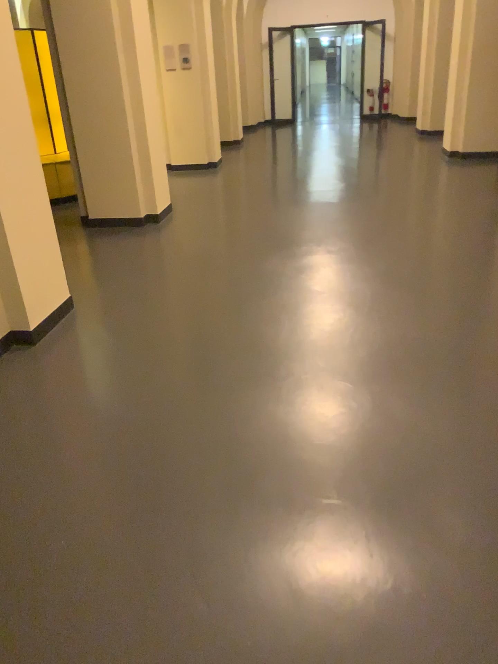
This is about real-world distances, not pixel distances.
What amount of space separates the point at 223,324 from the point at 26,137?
1.50 m

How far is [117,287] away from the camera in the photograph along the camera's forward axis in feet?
13.0

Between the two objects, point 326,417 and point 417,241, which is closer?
point 326,417

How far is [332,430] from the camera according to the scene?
2.26m

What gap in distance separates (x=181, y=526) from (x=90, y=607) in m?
0.37

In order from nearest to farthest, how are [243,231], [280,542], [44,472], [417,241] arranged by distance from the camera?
[280,542]
[44,472]
[417,241]
[243,231]

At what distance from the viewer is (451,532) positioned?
1.74m

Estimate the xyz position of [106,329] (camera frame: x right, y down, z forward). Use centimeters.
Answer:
(-86, 3, 331)

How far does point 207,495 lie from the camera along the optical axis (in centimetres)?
195

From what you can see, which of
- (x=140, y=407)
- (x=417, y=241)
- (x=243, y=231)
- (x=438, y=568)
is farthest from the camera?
(x=243, y=231)

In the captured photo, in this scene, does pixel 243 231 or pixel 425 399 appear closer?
pixel 425 399

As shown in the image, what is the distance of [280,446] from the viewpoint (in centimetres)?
218

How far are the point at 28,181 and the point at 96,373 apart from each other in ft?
3.71

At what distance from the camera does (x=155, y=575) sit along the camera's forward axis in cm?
164

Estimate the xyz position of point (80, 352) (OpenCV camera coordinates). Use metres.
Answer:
(-0.93, 0.16, 3.06)

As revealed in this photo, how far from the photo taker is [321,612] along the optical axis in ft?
4.93

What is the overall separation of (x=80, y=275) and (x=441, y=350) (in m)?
2.70

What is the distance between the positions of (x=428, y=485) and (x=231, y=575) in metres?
0.77

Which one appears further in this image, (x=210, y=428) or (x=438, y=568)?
(x=210, y=428)

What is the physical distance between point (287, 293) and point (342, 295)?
14.1 inches

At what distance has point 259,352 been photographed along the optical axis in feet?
9.58

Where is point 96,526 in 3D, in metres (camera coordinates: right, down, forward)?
(-0.51, 0.68, 1.84)

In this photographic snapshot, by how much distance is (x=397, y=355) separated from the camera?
9.18 ft
